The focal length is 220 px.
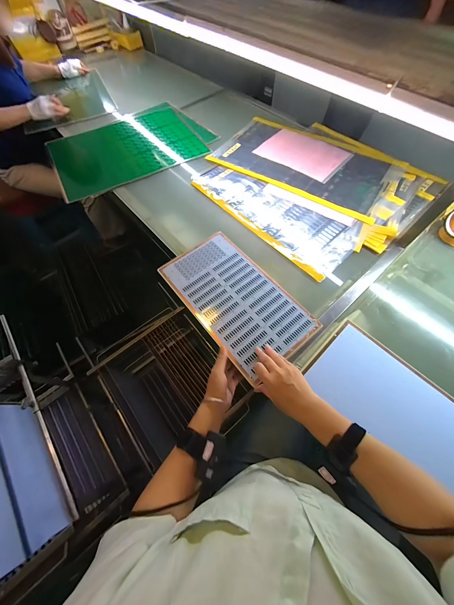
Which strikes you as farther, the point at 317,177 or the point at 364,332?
the point at 317,177

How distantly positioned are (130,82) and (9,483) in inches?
84.71

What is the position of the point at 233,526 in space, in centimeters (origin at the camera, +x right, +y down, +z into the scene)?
(0.7, 22.9, 22.5)

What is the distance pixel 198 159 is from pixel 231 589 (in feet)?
3.308

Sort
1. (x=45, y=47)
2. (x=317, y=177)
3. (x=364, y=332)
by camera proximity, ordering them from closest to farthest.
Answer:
1. (x=364, y=332)
2. (x=317, y=177)
3. (x=45, y=47)

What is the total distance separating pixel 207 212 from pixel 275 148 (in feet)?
1.336

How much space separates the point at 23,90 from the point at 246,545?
1708 mm

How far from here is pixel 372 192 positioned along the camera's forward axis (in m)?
0.704

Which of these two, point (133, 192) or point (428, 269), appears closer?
point (428, 269)

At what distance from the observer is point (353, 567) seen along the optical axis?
0.660 feet

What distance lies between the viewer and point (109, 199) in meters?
1.254

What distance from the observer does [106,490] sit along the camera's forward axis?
599 mm

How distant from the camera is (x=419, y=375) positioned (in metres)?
0.469

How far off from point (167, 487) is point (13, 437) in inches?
20.58

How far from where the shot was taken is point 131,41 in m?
1.324

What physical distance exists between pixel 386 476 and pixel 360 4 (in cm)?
178.2

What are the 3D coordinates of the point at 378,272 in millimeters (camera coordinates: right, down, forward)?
(406, -80, 592)

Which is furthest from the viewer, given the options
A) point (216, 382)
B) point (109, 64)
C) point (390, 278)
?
point (109, 64)

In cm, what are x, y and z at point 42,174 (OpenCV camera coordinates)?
(-92.6, -64.4, 110.5)

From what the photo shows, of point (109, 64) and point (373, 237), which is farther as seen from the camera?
point (109, 64)

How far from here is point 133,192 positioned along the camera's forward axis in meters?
0.754

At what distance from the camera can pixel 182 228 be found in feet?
2.249

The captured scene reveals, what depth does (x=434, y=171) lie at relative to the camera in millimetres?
683
